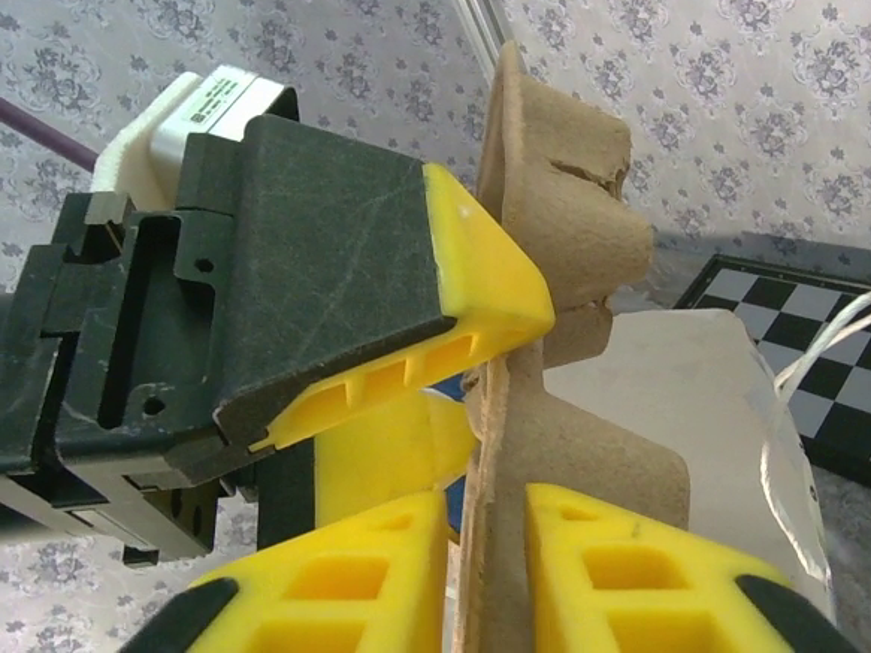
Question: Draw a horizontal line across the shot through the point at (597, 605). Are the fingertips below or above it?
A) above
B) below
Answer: A)

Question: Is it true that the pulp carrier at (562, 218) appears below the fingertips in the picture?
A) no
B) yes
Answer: A)

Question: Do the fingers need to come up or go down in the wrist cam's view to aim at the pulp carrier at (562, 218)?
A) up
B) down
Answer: A)

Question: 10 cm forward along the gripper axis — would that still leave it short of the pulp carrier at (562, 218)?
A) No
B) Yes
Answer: A)

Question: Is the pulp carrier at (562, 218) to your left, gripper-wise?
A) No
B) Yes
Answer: A)

